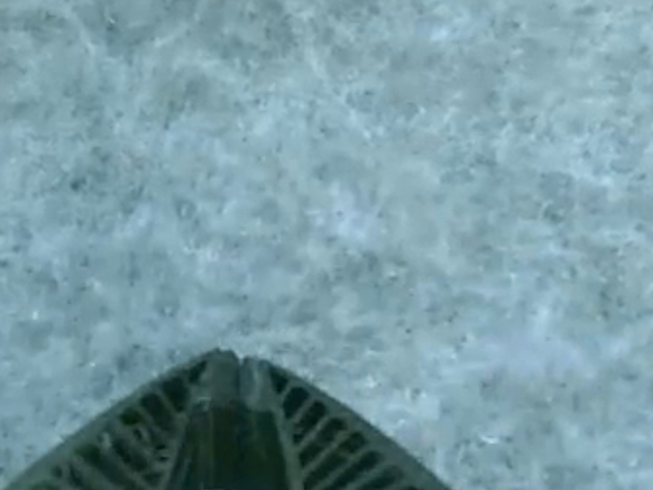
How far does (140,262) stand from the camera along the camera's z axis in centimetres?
14.3

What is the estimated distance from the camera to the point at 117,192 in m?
0.146

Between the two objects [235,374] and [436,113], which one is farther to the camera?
[436,113]

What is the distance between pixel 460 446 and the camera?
13.3cm

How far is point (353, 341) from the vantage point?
0.137 metres

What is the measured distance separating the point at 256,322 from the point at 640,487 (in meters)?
0.062

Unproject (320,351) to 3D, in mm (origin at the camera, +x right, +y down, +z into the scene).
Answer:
(-1, 17, 138)

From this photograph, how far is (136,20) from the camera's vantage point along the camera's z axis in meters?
0.149

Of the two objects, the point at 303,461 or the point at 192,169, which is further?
the point at 192,169

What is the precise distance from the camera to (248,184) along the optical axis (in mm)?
143

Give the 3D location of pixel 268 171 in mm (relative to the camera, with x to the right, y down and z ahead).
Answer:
(-10, -12, 143)

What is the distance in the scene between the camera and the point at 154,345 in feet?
0.463

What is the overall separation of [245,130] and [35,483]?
0.069 metres

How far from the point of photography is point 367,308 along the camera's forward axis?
138 millimetres

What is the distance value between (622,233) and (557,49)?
1.22 inches

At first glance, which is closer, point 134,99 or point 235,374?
point 235,374

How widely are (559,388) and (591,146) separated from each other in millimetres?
38

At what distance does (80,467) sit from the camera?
0.098 metres

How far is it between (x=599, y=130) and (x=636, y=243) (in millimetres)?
18

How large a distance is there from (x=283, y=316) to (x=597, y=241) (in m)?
0.050

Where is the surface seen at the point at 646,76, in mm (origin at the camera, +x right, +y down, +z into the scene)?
(50, -26, 138)
